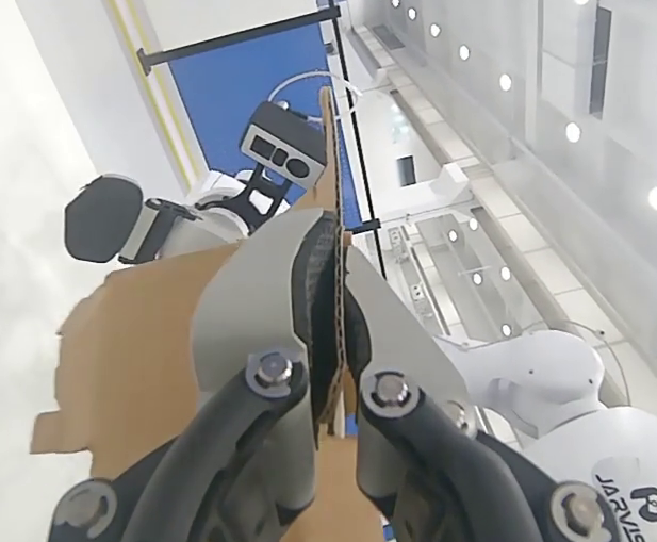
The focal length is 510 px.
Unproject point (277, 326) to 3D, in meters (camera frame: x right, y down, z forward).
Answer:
(-0.010, 0.011, 0.102)

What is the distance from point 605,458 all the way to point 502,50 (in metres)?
6.460

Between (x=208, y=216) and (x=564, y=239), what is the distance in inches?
241.41

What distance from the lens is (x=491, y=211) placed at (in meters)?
6.517

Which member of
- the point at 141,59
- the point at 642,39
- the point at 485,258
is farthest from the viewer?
the point at 485,258

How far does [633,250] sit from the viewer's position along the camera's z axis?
16.153 feet

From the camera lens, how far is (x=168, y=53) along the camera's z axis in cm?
285.8

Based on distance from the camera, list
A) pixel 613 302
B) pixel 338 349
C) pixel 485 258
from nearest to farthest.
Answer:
pixel 338 349 < pixel 613 302 < pixel 485 258

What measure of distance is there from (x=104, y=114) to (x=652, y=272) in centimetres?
482.1

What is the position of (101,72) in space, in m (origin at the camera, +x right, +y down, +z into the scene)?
(-1.102, -0.961, 2.436)

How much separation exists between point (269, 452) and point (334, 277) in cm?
4.6

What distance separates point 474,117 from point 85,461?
710.7 centimetres

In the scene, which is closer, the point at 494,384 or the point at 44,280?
the point at 44,280

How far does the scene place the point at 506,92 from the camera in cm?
614.3

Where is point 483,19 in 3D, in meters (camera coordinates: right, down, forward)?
(1.927, -3.113, 6.140)

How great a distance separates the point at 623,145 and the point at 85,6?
4.562 m

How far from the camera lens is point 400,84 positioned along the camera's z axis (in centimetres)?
732.6

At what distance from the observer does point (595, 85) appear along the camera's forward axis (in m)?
4.844

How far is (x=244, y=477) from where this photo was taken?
83mm

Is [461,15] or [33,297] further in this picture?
[461,15]

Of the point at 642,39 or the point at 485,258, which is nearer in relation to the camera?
the point at 642,39

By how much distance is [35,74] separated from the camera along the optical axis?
1.880ft

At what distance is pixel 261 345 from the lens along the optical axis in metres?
0.100
